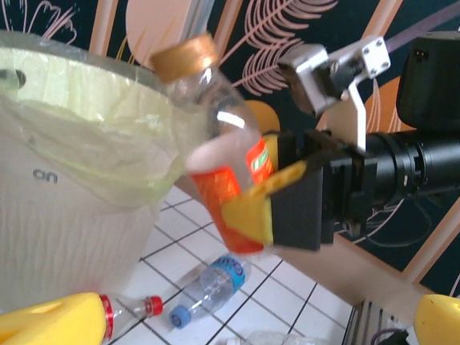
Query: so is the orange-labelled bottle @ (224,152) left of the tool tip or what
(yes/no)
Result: yes
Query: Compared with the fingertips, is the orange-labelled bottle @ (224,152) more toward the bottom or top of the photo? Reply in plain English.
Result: The orange-labelled bottle @ (224,152) is closer to the top edge than the fingertips.
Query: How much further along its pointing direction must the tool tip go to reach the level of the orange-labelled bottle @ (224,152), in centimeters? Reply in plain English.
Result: Depth-wise, along the approach, the orange-labelled bottle @ (224,152) lies in front of the fingers by 12 cm.
